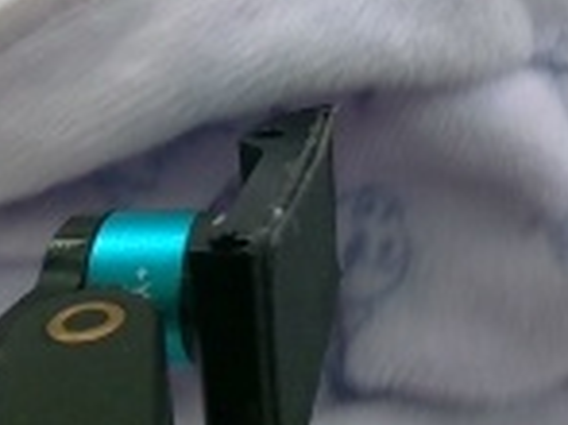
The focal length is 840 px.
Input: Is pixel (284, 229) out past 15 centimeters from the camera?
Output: No
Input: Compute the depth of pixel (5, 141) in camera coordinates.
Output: 10.6 centimeters
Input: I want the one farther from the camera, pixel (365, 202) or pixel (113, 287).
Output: Pixel (365, 202)
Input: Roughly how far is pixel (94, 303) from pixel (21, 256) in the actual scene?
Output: 5.5 centimeters
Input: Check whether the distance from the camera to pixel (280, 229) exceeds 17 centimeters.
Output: No
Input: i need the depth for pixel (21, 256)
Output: 12.6 centimeters
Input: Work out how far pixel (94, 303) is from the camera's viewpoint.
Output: 7.5 centimeters
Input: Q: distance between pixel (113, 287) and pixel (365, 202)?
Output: 5.5 centimeters
